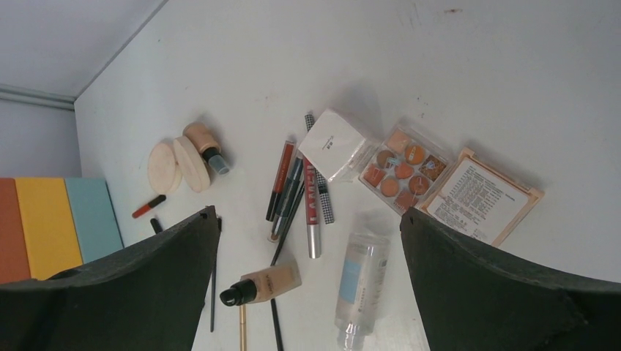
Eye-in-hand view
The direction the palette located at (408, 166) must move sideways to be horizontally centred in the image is left.
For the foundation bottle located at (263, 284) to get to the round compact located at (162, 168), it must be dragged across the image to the left.
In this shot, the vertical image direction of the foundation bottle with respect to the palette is down.
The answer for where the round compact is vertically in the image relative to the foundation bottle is up.
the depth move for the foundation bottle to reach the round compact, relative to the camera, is farther
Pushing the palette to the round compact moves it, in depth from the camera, farther
